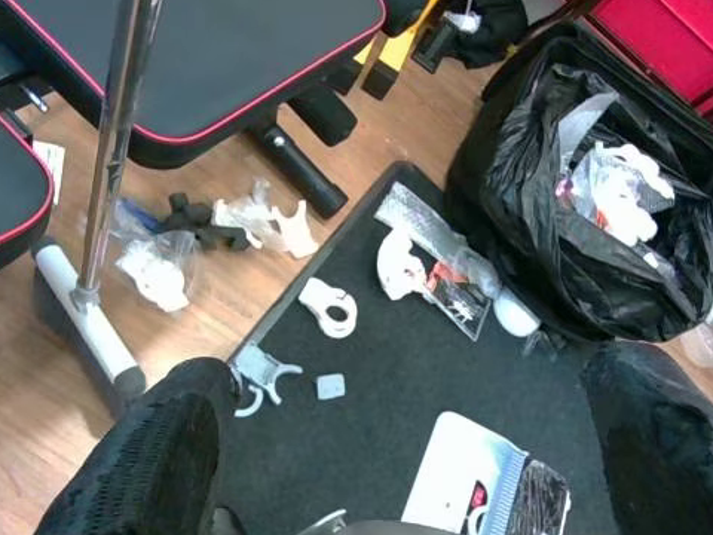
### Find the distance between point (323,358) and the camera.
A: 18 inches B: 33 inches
B

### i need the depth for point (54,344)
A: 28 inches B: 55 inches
A

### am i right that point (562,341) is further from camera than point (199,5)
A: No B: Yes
B

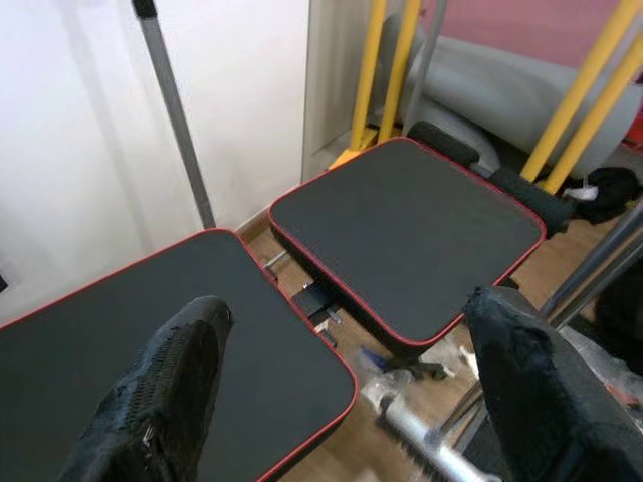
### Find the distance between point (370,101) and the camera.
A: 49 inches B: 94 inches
A

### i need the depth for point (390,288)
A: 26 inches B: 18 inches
B

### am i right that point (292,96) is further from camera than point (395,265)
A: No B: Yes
B

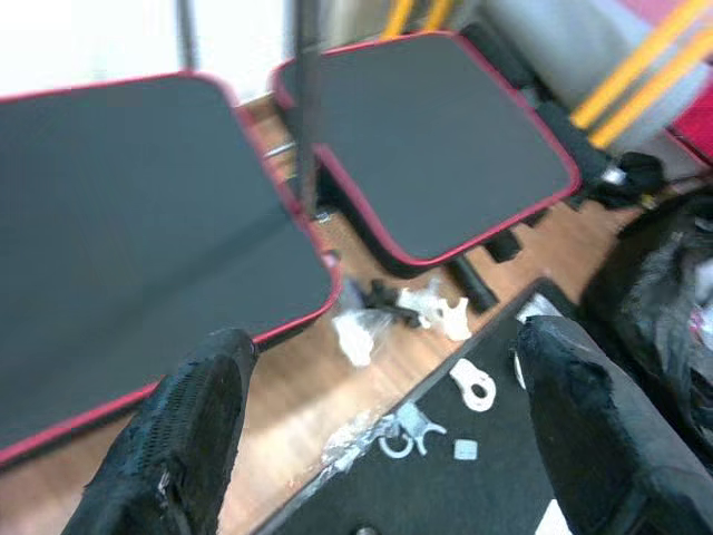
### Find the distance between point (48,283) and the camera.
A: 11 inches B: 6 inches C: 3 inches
A

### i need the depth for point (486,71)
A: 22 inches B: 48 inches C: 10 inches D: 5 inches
A

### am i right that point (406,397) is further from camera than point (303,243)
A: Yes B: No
A

